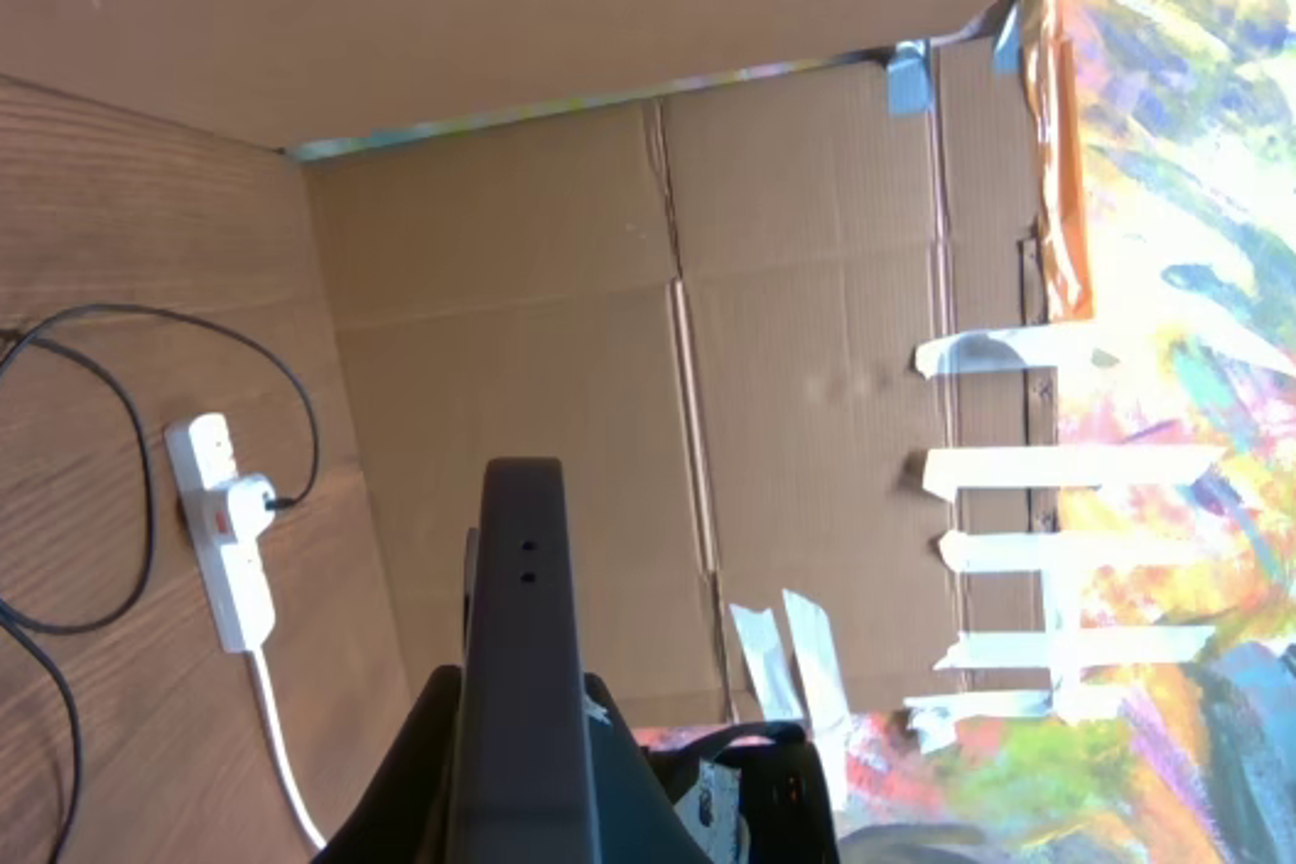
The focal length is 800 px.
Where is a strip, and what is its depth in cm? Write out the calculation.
Location: (1098, 462)
Edges: (923, 474), (1206, 468)
Apparent size = √((1206 - 923)² + (474 - 468)²) = 283 px
Actual size ≈ 32.9 cm
Depth = focal length × actual size / apparent size = 800 × 32.9 / 283 = 93.0 cm
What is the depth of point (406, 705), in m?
1.11
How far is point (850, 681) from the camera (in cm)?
103.9
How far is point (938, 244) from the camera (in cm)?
92.9
